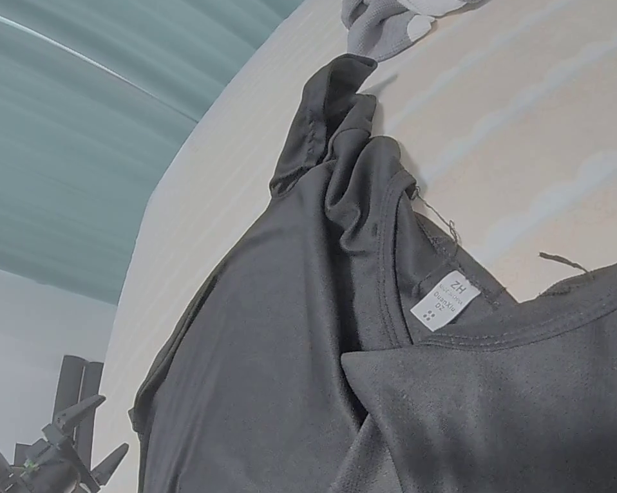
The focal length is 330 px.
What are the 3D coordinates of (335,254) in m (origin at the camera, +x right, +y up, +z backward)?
(0.018, -0.005, -0.229)

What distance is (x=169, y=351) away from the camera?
41.8cm

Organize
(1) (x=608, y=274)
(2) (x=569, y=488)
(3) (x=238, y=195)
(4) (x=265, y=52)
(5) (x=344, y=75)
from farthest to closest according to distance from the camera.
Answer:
(4) (x=265, y=52), (3) (x=238, y=195), (5) (x=344, y=75), (1) (x=608, y=274), (2) (x=569, y=488)

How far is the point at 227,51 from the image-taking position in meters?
1.396

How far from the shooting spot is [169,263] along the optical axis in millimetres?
650

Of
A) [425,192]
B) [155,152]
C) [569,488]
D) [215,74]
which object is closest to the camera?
[569,488]

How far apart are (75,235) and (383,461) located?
2345mm

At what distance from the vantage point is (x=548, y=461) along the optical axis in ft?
0.266

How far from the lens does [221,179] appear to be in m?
0.589

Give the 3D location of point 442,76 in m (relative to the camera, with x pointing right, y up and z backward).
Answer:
(0.099, 0.141, -0.250)

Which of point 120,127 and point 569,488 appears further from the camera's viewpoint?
point 120,127

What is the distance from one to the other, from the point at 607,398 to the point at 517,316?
46 millimetres

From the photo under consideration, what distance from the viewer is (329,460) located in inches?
6.22

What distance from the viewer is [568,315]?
96 millimetres

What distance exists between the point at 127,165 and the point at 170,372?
1617 mm

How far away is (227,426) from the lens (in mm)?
258

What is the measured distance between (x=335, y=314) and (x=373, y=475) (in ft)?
0.315

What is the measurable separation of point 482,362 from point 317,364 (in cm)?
11.0

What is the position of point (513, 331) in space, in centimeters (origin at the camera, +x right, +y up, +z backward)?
(7.6, -2.8, -10.6)

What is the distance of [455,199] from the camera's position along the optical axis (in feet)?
0.600

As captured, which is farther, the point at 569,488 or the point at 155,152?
the point at 155,152

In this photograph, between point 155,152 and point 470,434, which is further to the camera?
point 155,152

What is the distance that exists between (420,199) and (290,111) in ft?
1.073
